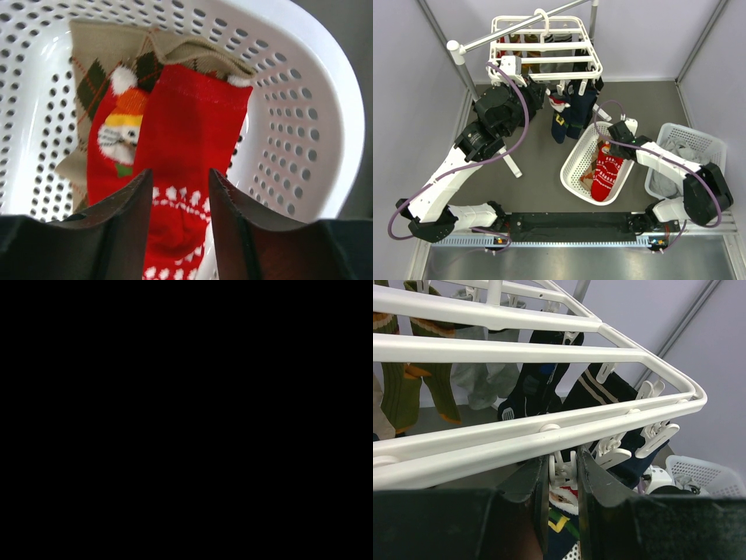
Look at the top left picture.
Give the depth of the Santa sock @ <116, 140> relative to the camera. 17.2 centimeters
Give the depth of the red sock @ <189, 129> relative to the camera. 17.0 centimeters
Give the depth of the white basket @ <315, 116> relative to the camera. 12.0 centimeters
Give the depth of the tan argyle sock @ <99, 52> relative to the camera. 17.1 centimeters
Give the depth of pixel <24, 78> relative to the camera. 17.7 centimeters
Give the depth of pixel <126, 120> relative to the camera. 16.8 centimeters
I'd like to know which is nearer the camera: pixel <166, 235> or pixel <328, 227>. pixel <328, 227>
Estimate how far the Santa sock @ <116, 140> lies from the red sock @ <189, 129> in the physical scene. 5.5 centimeters
